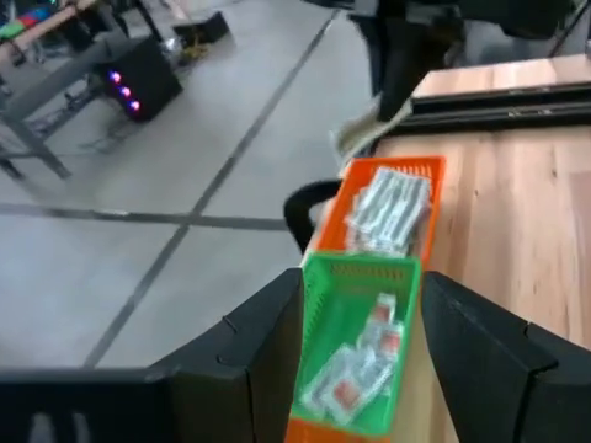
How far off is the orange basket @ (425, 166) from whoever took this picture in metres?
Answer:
0.450 m
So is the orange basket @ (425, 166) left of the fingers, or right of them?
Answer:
Right
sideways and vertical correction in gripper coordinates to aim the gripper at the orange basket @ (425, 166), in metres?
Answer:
0.092 m right, then 0.036 m down
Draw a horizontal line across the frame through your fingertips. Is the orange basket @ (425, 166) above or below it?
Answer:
Above
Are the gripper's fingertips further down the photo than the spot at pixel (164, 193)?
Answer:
Yes
